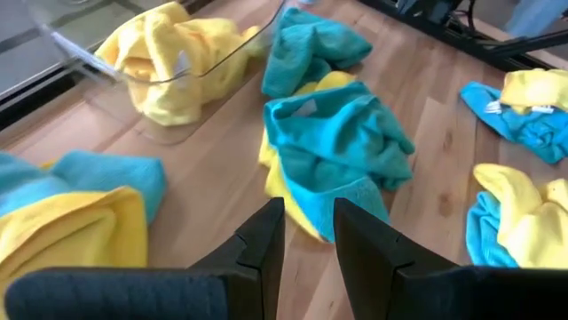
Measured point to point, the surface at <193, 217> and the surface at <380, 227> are 25 centimetres apart.
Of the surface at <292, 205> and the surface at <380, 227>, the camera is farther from the surface at <292, 205>.
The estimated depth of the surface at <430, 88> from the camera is 50 centimetres.
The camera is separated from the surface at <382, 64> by 51 centimetres.
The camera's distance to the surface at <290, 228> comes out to 31 centimetres.
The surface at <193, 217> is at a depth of 29 centimetres.
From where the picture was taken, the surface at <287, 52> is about 40 centimetres away.
